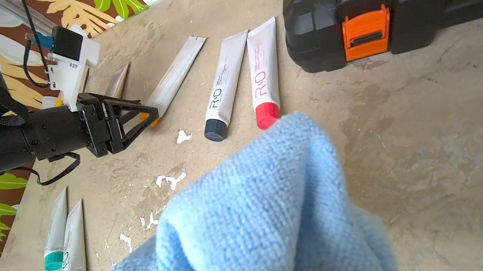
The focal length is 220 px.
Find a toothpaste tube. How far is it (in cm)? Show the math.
Pixel: (232, 45)
Opposite edges: (213, 82), (236, 87)
Size in the image = √((236 − 213)² + (87 − 82)²) = 24 px
Actual size ≈ 3.4 cm
Depth = focal length × actual size / size in the image = 220 × 3.4 / 24 = 31.2 cm
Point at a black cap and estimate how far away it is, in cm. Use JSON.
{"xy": [215, 129], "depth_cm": 28.0}
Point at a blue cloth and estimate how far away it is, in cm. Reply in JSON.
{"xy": [265, 248], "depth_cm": 6.4}
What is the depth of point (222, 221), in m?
0.069
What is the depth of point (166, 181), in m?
0.337
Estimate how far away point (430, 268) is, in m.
0.170
